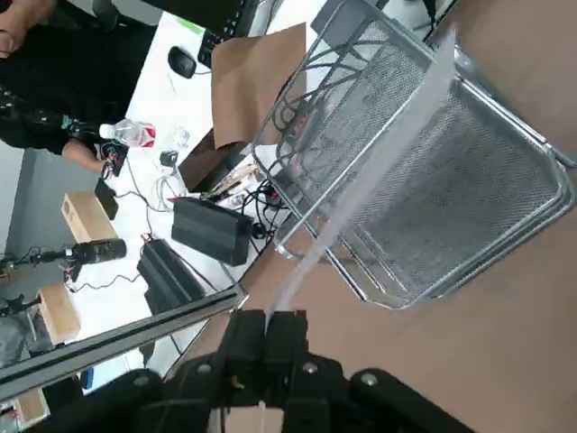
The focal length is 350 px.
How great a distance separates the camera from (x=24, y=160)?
3810 millimetres

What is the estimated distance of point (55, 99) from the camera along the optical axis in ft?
4.574

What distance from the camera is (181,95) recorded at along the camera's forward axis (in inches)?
37.95

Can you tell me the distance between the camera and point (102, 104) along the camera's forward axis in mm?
1497

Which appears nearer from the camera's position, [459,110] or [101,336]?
[459,110]

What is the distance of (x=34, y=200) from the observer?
4.010 meters

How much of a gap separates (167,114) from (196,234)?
386 millimetres

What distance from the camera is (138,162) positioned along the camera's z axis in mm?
1128

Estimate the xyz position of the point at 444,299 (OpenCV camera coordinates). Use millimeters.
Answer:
(261, 136, 590)

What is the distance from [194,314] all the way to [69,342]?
1.171 meters

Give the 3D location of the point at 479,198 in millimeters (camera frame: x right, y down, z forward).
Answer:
(221, -26, 408)

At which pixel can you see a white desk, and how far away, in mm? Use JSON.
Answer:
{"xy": [172, 113], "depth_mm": 993}

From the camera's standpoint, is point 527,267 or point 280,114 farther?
point 280,114

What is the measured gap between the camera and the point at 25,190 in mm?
4017

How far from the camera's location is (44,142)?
1482 millimetres

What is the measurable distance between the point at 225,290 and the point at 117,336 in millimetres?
289

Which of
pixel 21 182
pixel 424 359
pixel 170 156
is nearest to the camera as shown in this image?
pixel 424 359

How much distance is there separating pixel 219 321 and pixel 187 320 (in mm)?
213
